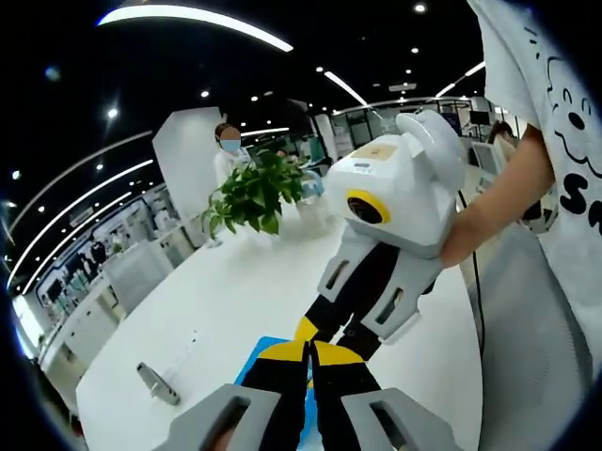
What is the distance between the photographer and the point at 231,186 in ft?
2.009

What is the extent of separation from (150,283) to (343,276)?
1580 mm

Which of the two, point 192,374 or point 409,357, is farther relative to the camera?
point 192,374

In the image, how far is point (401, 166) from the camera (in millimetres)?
82

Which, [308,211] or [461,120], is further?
[461,120]

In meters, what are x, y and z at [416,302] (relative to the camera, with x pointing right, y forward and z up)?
(0.066, 0.111, -0.037)

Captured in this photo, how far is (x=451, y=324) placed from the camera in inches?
10.01

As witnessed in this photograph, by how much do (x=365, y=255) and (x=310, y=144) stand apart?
1.849 m

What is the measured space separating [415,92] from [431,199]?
6525 mm

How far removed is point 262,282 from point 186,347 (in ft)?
0.934

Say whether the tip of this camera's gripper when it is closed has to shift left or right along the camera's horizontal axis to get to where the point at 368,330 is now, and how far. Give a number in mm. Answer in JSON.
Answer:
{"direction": "right", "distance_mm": 34}

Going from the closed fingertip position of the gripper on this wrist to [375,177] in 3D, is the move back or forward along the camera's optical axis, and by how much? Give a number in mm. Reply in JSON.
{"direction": "back", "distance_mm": 29}

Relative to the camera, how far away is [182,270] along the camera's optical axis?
0.808m

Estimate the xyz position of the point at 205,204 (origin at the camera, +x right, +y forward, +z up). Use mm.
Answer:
(-1754, 2883, 653)

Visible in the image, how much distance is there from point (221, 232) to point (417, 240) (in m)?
1.191

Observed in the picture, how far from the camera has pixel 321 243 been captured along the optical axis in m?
0.639

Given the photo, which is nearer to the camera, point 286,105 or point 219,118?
point 286,105

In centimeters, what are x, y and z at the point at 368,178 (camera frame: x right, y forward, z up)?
(2.7, 9.0, 3.2)

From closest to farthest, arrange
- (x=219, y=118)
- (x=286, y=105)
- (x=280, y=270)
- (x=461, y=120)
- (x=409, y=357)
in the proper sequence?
(x=409, y=357) → (x=280, y=270) → (x=286, y=105) → (x=219, y=118) → (x=461, y=120)

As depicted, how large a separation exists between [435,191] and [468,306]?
31.1 cm

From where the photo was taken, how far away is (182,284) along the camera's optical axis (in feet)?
2.225

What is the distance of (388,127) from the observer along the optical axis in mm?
4743

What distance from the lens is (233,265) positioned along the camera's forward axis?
691mm

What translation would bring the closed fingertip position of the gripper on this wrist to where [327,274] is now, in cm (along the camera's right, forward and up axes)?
(0.9, 3.9, 3.4)

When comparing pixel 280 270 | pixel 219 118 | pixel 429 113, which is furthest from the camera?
pixel 219 118

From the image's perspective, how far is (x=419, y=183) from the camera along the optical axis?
0.084 meters

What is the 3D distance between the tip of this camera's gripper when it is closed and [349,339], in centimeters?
2.4
